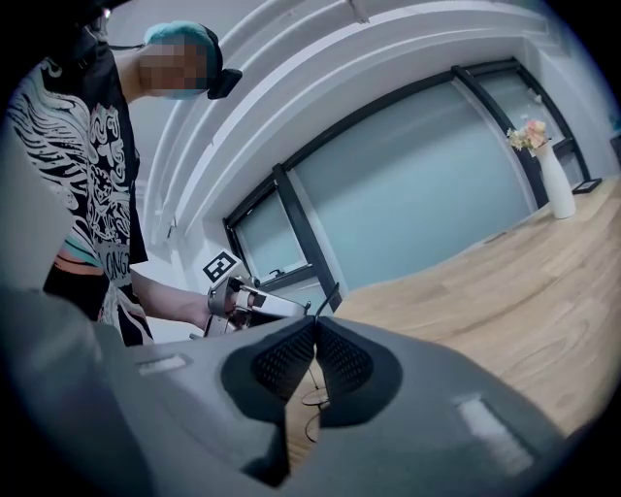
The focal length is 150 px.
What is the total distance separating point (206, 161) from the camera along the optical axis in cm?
107.5

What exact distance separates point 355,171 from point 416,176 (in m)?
0.426

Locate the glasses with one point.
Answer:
[314,396]

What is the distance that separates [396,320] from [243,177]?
56.40 inches

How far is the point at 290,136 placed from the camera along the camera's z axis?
3.122 feet

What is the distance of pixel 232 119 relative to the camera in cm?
82.5

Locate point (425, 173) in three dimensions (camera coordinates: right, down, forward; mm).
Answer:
(742, -471, 757)

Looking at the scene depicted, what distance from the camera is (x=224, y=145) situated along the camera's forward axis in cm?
98.0

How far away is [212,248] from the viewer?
1.487 metres

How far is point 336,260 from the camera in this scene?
1.147 metres

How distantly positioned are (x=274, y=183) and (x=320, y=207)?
515 mm

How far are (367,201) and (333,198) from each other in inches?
10.31

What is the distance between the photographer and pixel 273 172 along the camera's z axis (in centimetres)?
124.7

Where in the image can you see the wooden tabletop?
(505, 292)

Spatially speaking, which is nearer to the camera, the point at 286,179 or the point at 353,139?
the point at 353,139

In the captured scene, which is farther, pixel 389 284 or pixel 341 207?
pixel 341 207

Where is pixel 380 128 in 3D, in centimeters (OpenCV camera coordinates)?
(50.5, -85.3, 84.4)

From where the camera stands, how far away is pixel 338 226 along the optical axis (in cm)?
110.8

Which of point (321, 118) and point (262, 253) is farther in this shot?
point (262, 253)
